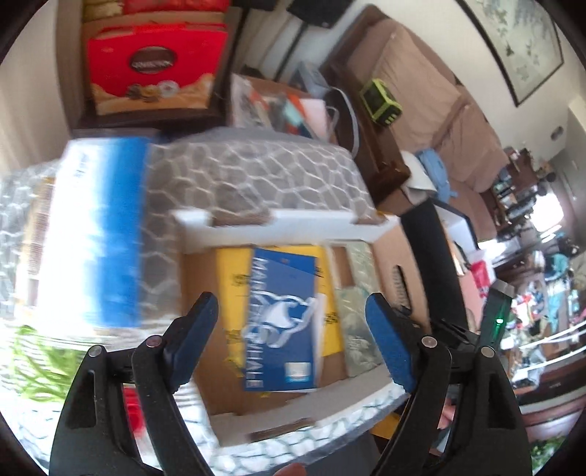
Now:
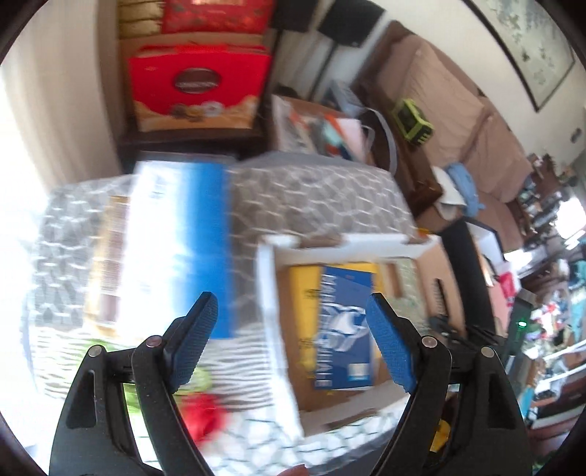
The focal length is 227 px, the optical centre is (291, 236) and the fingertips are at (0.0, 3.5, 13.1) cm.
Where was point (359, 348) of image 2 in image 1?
[297, 345]
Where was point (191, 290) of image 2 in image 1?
[101, 273]
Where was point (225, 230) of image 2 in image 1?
[143, 208]
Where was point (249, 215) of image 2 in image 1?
[177, 192]
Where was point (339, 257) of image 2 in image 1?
[273, 238]
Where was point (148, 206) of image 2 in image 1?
[71, 186]
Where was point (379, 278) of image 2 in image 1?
[324, 264]
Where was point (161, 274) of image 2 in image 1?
[75, 256]
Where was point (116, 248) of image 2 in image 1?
[41, 230]
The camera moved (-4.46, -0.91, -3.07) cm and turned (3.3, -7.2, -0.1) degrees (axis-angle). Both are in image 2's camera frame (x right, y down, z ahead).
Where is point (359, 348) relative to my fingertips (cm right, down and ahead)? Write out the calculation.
Match in image 1: (297, 345)
Lens distortion: too large to triangulate
Depth by eye: about 22.2 cm
Right of the camera: about 7.6 cm
Down from the camera: about 12.5 cm
Offset = (right, down, depth) - fingertips = (7.6, 12.5, 22.2) - (0.0, 3.5, 13.1) = (7.6, 9.0, 9.1) cm
Would closing now pinch that exact spot? no
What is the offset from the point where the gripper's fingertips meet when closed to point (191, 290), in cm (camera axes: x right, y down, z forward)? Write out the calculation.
Match in image 1: (101, 273)
Lens distortion: too large to triangulate
Depth by eye: about 16.6 cm
Right of the camera: about -8.0 cm
Down from the camera: about 4.3 cm
Offset = (right, down, depth) - fingertips = (-8.0, 4.3, 16.6) - (0.0, 3.5, 13.1) = (-8.0, 0.8, 3.5) cm
Would closing now pinch that exact spot? no
